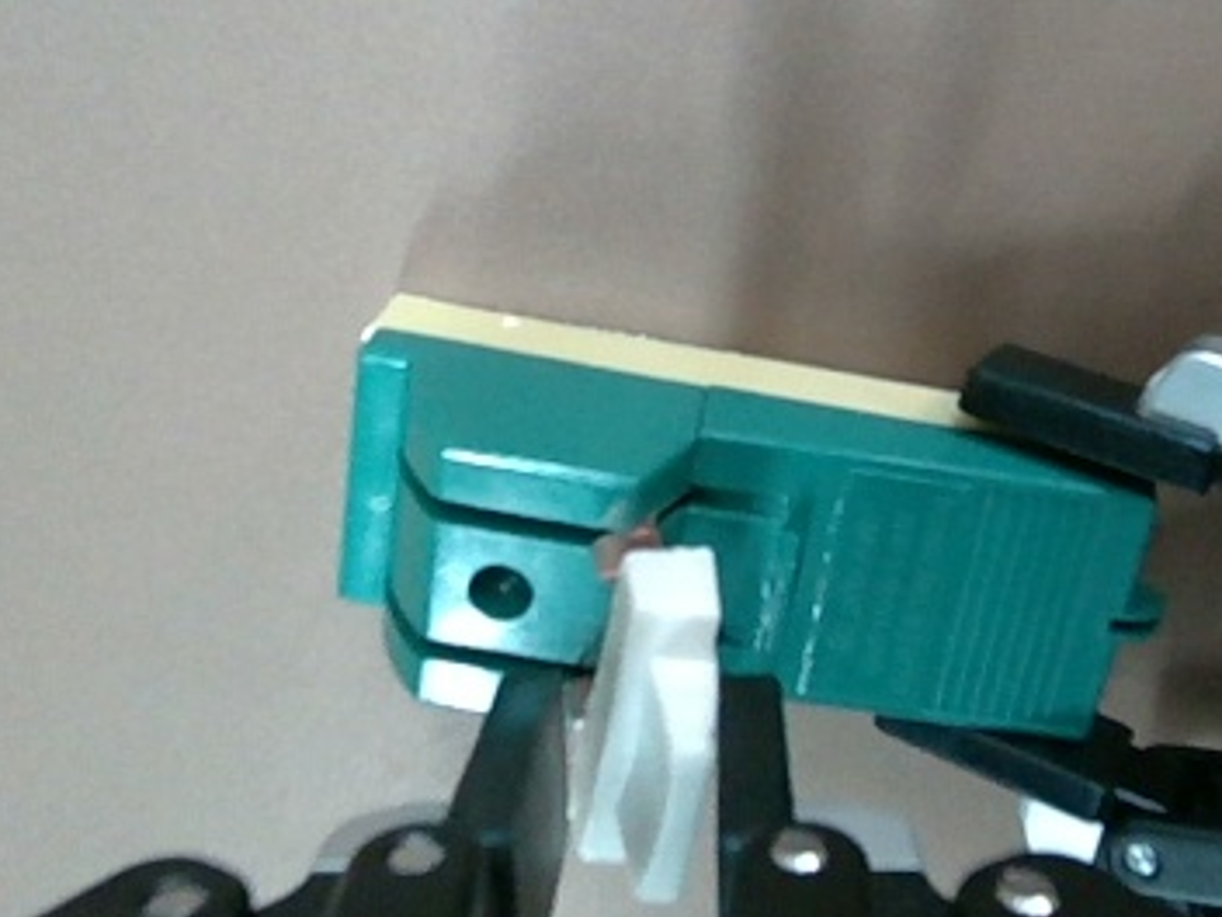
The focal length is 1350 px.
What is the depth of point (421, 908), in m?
0.112
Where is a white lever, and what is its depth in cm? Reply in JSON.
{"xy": [654, 710], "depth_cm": 15.0}
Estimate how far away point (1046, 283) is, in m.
0.213
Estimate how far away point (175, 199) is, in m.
0.216
